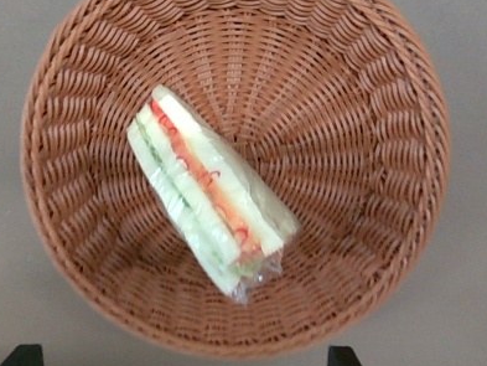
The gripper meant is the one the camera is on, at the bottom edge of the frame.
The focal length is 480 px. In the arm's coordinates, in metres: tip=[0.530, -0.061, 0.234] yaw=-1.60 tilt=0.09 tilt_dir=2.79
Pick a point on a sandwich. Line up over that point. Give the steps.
Sandwich: at (208, 190)
Where the gripper would land: (208, 237)
Error right in the picture ≈ -0.001 m
Error up in the picture ≈ 0.023 m
Picture right, in the arm's axes = (cos(yaw), sin(yaw)) = (cos(-1.60), sin(-1.60)) = (-0.029, -1.000)
Picture up, in the arm's axes = (-sin(yaw), cos(yaw)) = (1.000, -0.029)
Move = error right * picture right + error up * picture up = -0.001 * (-0.029, -1.000) + 0.023 * (1.000, -0.029) = (0.023, 0.000) m
Goal = tip + move = (0.530, -0.061) + (0.023, 0.000) = (0.553, -0.061) m
Distance to move = sqrt(0.023^2 + 0.000^2) = 0.023 m
Lined up before the move (within 0.02 m)? 0.023 >= 0.02, so no
